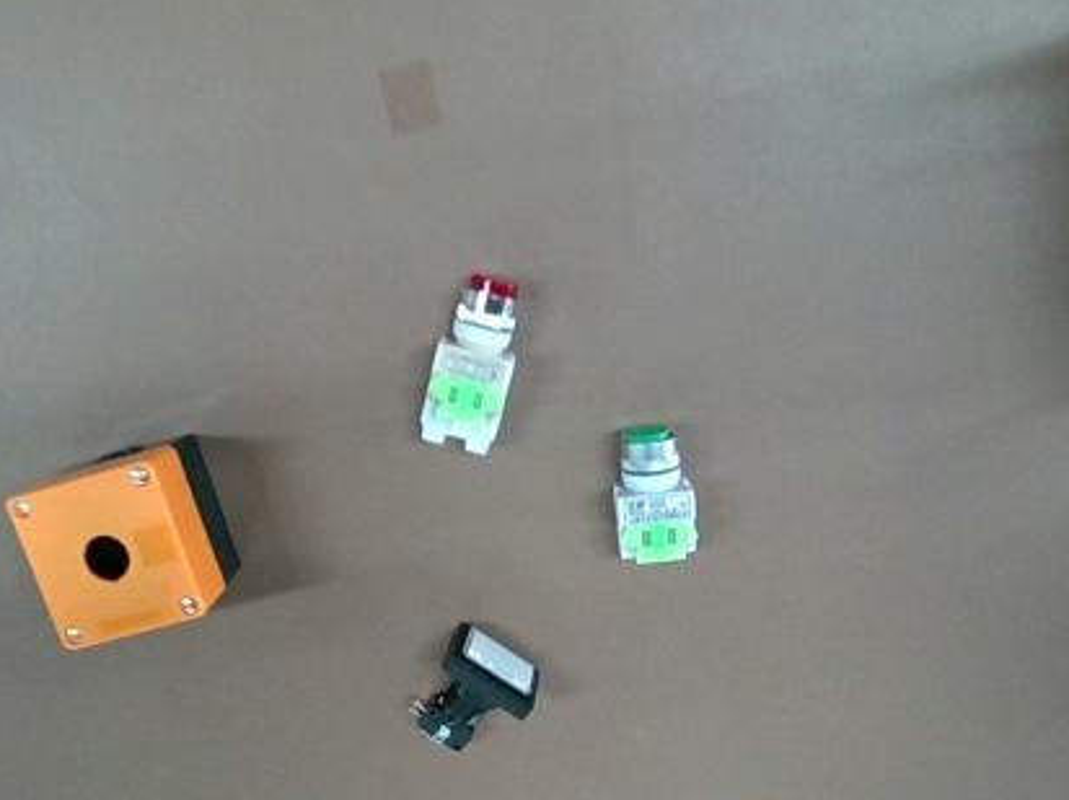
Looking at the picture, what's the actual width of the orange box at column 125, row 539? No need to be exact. 9cm
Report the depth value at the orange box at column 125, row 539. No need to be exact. 45cm
